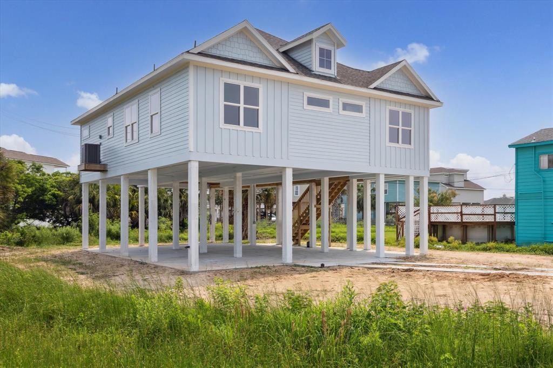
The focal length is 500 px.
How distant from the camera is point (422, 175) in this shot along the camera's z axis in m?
21.2

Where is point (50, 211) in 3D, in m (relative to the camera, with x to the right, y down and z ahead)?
(-15.56, 1.91, 34.19)

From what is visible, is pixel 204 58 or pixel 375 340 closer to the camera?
pixel 375 340

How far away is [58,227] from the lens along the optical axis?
101 feet

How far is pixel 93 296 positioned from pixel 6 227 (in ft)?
77.7

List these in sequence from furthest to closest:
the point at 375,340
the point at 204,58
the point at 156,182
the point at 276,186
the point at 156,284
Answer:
the point at 276,186, the point at 156,182, the point at 204,58, the point at 156,284, the point at 375,340

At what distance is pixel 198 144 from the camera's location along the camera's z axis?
15.1 m

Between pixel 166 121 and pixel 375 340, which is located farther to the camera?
pixel 166 121

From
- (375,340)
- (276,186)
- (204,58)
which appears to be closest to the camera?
(375,340)

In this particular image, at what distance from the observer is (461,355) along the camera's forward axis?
5750 millimetres

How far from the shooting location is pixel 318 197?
998 inches

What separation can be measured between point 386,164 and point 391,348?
1465 cm

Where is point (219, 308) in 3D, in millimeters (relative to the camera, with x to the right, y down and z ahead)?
(-881, 1926, 7684)

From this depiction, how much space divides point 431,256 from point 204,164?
407 inches

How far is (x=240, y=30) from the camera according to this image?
16.5 meters

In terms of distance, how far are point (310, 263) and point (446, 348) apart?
11.5m

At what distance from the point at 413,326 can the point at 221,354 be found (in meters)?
2.47

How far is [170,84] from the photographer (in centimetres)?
1611

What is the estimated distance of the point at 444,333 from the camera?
6.18 m

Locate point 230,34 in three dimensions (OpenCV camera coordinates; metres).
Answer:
(-1.48, -4.85, 16.14)

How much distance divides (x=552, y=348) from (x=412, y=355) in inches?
65.3

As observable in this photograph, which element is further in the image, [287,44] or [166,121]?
[287,44]

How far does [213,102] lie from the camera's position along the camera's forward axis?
15.5 meters
